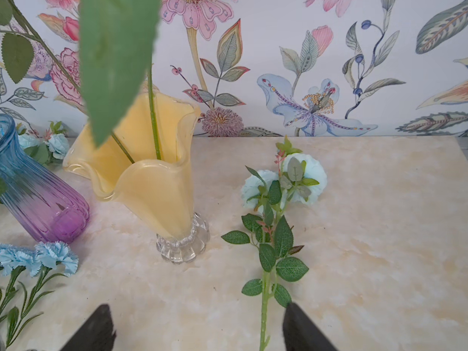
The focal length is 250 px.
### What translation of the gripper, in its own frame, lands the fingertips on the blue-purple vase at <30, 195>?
It's 0.266 m left, 0.116 m down and 0.282 m forward in the gripper's frame.

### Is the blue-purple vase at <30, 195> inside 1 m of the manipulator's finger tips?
Yes

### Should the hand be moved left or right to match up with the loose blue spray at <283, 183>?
Looks like right.

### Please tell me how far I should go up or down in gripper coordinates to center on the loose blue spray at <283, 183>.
Move 0.101 m down.

